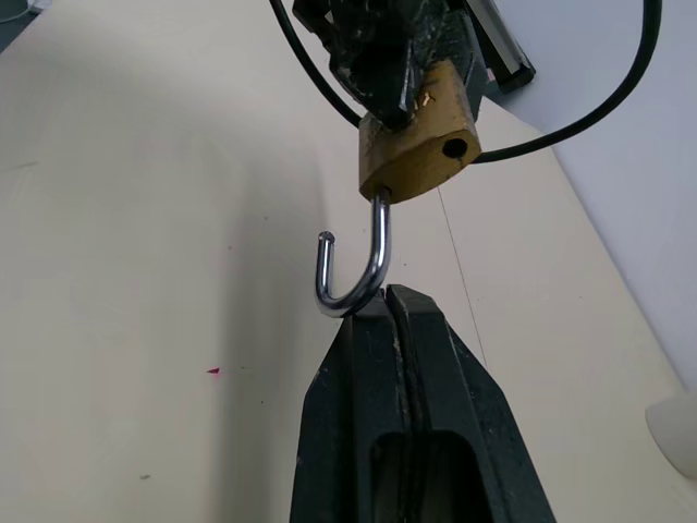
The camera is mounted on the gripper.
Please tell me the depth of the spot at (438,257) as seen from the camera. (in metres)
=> Looks like 0.380m.
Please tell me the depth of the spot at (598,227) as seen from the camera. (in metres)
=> Looks like 0.691m.
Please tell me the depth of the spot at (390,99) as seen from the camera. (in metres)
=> Looks like 0.089m.
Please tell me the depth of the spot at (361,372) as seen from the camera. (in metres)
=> Looks like 0.066m.
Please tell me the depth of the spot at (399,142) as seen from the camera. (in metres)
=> Looks like 0.089m.
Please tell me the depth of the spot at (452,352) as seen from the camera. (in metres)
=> Looks like 0.068m.
